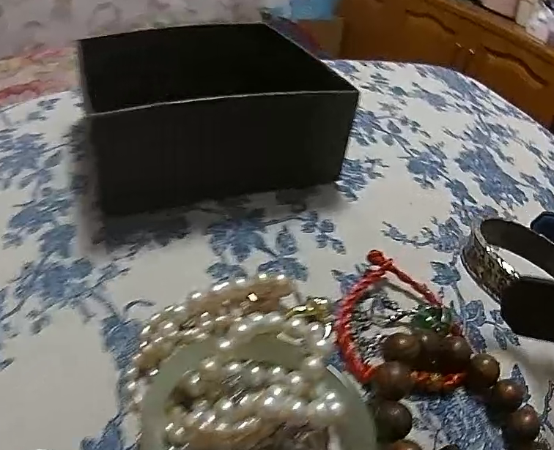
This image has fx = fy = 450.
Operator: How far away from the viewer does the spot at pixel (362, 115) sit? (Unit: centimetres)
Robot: around 32.8 centimetres
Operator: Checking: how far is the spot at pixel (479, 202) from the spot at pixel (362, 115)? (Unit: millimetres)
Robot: around 111 millimetres
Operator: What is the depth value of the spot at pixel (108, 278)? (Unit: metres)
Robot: around 0.179 metres
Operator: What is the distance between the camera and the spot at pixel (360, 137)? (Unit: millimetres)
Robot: around 299 millimetres
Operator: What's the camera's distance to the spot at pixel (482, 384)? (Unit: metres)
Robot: around 0.155 metres
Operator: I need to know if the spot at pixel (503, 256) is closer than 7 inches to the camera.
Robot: no
